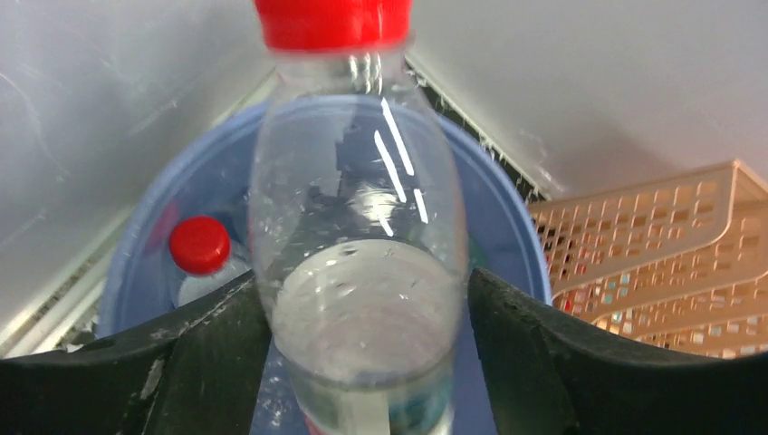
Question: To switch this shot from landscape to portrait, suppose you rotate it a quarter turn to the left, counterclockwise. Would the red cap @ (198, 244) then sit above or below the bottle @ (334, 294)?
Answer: Below

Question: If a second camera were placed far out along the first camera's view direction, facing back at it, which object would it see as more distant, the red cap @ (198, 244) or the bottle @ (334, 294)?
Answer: The bottle

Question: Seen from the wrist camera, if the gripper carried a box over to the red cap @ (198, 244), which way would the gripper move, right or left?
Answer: Left

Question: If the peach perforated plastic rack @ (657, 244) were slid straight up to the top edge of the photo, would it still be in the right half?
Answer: Yes

